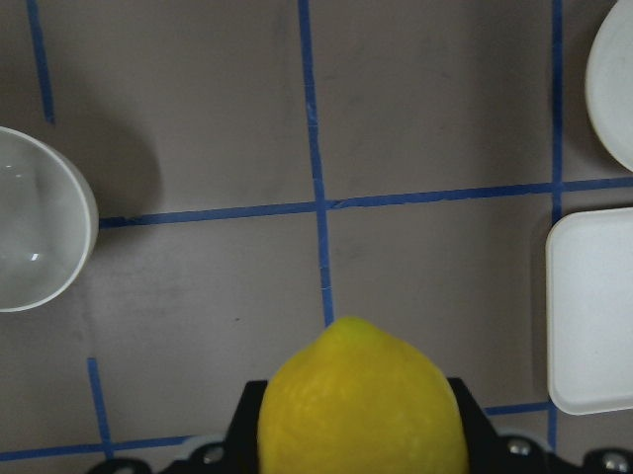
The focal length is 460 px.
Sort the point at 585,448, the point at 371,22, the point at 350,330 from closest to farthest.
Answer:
the point at 350,330 → the point at 371,22 → the point at 585,448

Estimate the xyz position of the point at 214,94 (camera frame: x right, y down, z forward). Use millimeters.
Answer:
(-98, -134, 433)

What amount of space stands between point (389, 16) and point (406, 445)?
0.412 meters

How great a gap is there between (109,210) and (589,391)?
53.5 centimetres

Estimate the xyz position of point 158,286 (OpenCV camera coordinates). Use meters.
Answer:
(-0.160, 0.050, 0.461)

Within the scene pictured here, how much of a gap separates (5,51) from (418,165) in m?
0.401

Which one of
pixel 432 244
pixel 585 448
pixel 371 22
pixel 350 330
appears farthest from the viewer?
pixel 585 448

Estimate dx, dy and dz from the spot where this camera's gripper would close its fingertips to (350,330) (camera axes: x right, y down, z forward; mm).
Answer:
(-3, -31, -31)

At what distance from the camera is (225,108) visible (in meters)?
0.435

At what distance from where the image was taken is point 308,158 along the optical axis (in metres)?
0.446

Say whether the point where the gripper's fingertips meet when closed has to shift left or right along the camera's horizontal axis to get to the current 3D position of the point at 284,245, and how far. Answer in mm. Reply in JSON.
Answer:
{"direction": "left", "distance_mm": 46}

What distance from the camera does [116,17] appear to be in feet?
1.374

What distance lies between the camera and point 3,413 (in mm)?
477

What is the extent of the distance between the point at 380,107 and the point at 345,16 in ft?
0.290

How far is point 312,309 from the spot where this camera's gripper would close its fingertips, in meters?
0.311

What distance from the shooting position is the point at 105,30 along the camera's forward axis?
420 mm

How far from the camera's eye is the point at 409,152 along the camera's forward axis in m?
0.448

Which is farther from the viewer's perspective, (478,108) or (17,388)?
(17,388)

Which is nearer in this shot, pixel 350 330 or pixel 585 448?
pixel 350 330

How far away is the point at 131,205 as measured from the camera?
447 millimetres

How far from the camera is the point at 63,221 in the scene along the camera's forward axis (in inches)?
17.27

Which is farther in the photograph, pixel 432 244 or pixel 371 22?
pixel 432 244

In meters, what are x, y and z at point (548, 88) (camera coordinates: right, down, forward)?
(0.223, -0.144, 0.445)

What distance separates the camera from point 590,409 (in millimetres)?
499

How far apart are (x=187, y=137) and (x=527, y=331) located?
0.398 m

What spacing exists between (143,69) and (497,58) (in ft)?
1.091

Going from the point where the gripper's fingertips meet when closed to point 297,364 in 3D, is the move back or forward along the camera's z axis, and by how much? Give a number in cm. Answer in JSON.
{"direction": "back", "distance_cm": 3.4}
